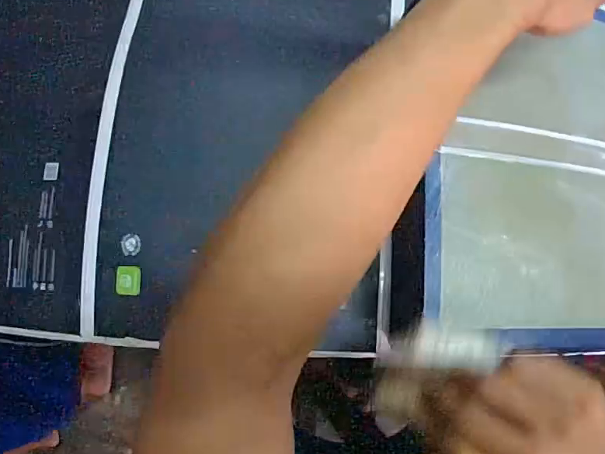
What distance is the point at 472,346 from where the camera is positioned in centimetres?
30.6

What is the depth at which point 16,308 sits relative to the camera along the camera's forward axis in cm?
41.6

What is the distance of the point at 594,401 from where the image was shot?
188 millimetres

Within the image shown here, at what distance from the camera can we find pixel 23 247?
42.5cm

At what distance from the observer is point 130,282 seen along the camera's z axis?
0.42 m
